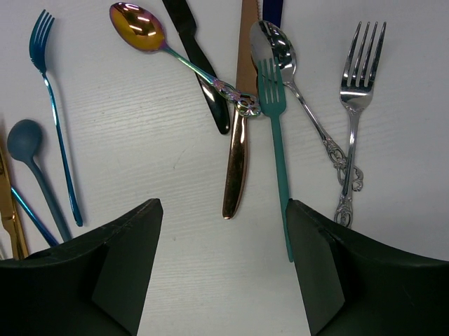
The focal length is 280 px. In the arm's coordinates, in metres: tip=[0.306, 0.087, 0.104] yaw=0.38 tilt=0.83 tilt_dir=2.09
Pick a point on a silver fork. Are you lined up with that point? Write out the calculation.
Silver fork: pixel (356, 94)
Where the gripper would land if it went straight down: (241, 186)
Error right in the image ≈ 0.096 m
Error up in the image ≈ 0.078 m
Image right, in the arm's axes = (cos(yaw), sin(yaw)) = (cos(0.38), sin(0.38)) = (0.929, 0.371)
Image up, in the arm's axes = (-sin(yaw), cos(yaw)) = (-0.371, 0.929)
Move = error right · image right + error up · image up = 0.096 · (0.929, 0.371) + 0.078 · (-0.371, 0.929) = (0.060, 0.108) m
Target = tip + move = (0.306, 0.087) + (0.060, 0.108) = (0.366, 0.195) m
Length of the move = √(0.060² + 0.108²) = 0.124 m
Lined up (within 0.02 m)? 0.124 ≥ 0.02, so no
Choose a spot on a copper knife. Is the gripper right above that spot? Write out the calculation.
Copper knife: pixel (11, 222)
Where the gripper would land if it went straight down: (241, 186)
Error right in the image ≈ -0.242 m
Error up in the image ≈ -0.040 m
Image right, in the arm's axes = (cos(yaw), sin(yaw)) = (cos(0.38), sin(0.38)) = (0.929, 0.371)
Image up, in the arm's axes = (-sin(yaw), cos(yaw)) = (-0.371, 0.929)
Move = error right · image right + error up · image up = -0.242 · (0.929, 0.371) + (-0.040) · (-0.371, 0.929) = (-0.210, -0.127) m
Target = tip + move = (0.306, 0.087) + (-0.210, -0.127) = (0.096, -0.040) m
Length of the move = √((-0.210)² + (-0.127)²) = 0.245 m
Lined up (within 0.02 m)? 0.245 ≥ 0.02, so no
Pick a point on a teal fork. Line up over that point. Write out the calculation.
Teal fork: pixel (271, 94)
Where the gripper would land if it went straight down: (241, 186)
Error right in the image ≈ 0.027 m
Error up in the image ≈ 0.081 m
Image right, in the arm's axes = (cos(yaw), sin(yaw)) = (cos(0.38), sin(0.38)) = (0.929, 0.371)
Image up, in the arm's axes = (-sin(yaw), cos(yaw)) = (-0.371, 0.929)
Move = error right · image right + error up · image up = 0.027 · (0.929, 0.371) + 0.081 · (-0.371, 0.929) = (-0.005, 0.085) m
Target = tip + move = (0.306, 0.087) + (-0.005, 0.085) = (0.301, 0.172) m
Length of the move = √((-0.005)² + 0.085²) = 0.085 m
Lined up before the move (within 0.02 m)? 0.085 ≥ 0.02, so no
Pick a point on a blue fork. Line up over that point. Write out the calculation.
Blue fork: pixel (41, 31)
Where the gripper would land if it went straight down: (241, 186)
Error right in the image ≈ -0.194 m
Error up in the image ≈ 0.152 m
Image right, in the arm's axes = (cos(yaw), sin(yaw)) = (cos(0.38), sin(0.38)) = (0.929, 0.371)
Image up, in the arm's axes = (-sin(yaw), cos(yaw)) = (-0.371, 0.929)
Move = error right · image right + error up · image up = -0.194 · (0.929, 0.371) + 0.152 · (-0.371, 0.929) = (-0.237, 0.069) m
Target = tip + move = (0.306, 0.087) + (-0.237, 0.069) = (0.069, 0.156) m
Length of the move = √((-0.237)² + 0.069²) = 0.247 m
Lined up before the move (within 0.02 m)? 0.247 ≥ 0.02, so no
